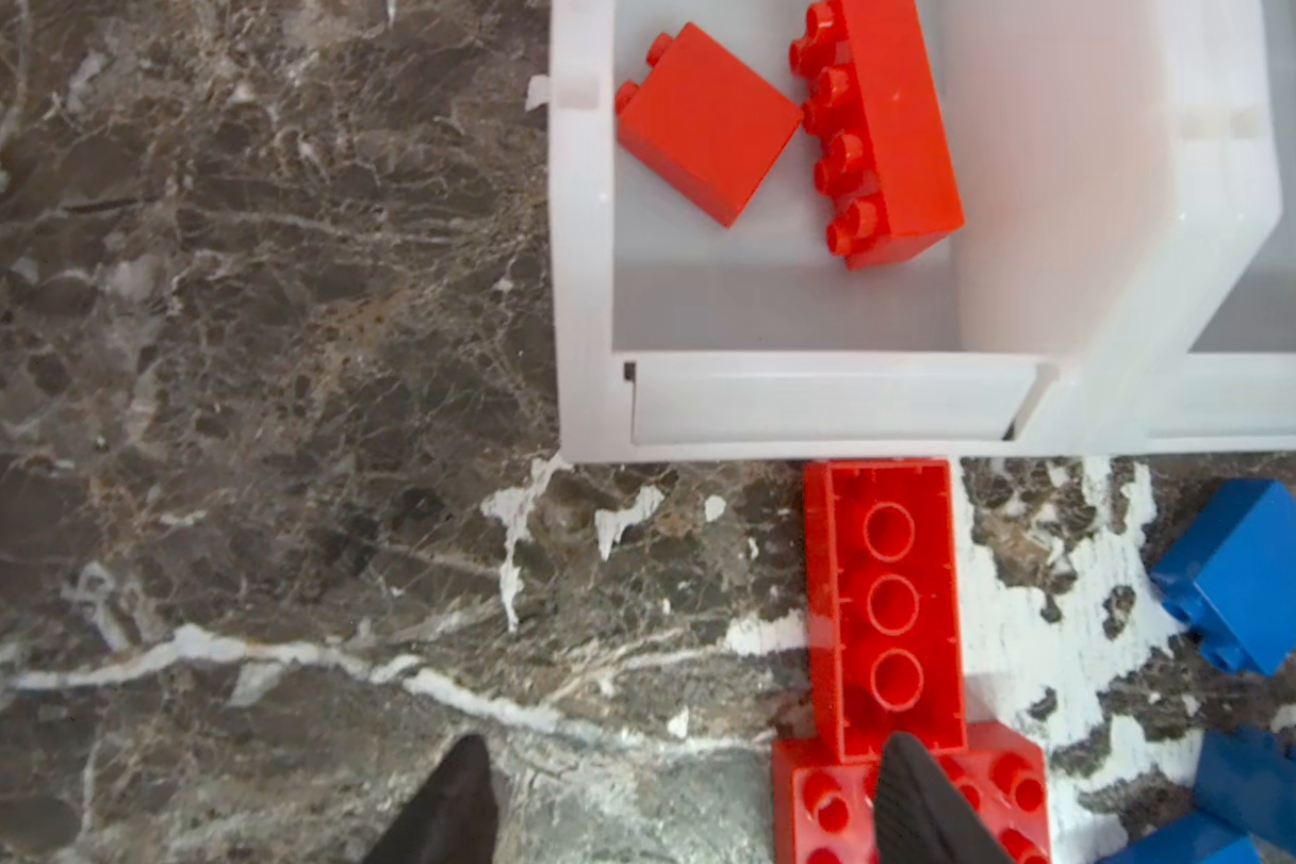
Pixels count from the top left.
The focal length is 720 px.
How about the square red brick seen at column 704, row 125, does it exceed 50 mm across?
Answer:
No.
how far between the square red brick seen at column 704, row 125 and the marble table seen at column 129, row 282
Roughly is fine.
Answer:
148 mm.
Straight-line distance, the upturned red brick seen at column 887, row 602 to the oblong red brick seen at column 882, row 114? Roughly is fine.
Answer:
111 mm.
